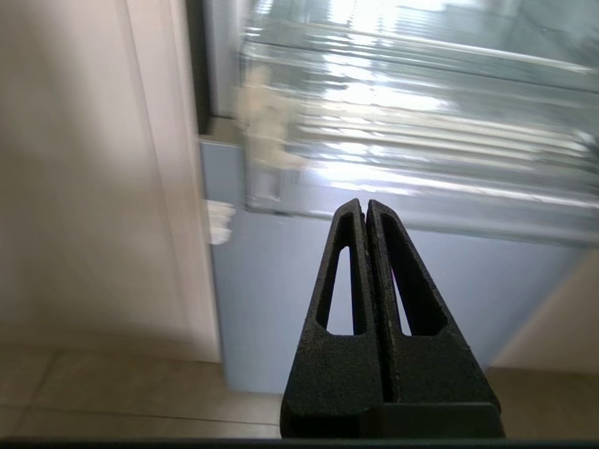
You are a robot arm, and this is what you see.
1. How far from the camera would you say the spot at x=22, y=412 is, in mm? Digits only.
1032
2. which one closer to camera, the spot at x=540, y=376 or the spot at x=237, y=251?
spot at x=237, y=251
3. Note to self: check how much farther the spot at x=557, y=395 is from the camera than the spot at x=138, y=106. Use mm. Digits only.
516
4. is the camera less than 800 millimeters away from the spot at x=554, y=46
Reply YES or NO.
YES
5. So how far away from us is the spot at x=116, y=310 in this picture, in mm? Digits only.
961
